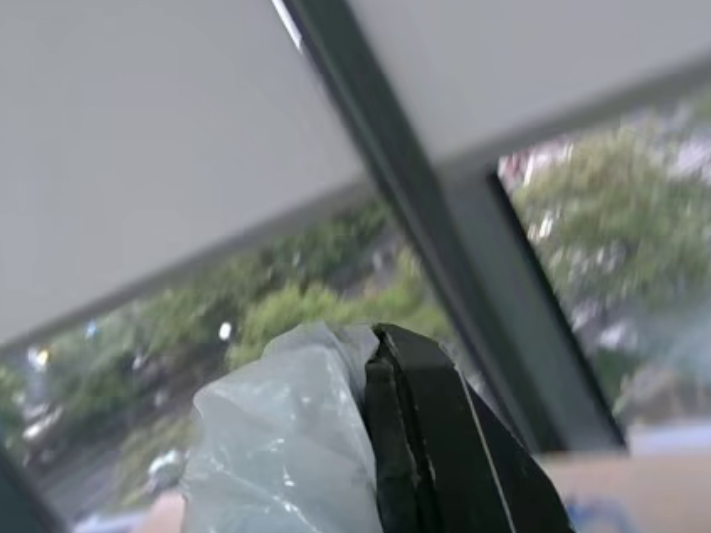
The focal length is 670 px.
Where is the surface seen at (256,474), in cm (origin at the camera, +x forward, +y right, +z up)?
(6.7, -1.0, -2.1)

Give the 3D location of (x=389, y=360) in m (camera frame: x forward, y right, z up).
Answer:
(0.084, 0.004, -0.012)

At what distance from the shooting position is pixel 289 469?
67 millimetres

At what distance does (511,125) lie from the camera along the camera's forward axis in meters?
0.658

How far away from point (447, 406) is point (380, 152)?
2.055ft

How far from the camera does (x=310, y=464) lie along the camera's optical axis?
6.8 centimetres

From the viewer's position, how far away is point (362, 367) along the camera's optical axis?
8.4 centimetres

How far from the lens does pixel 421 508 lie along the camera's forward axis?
0.064m

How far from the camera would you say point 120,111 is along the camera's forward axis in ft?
2.478

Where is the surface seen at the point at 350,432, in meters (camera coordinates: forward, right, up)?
(0.073, -0.001, -0.018)

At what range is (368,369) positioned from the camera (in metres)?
0.084

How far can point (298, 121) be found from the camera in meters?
0.721

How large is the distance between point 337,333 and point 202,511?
32 millimetres

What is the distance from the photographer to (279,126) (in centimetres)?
72.7
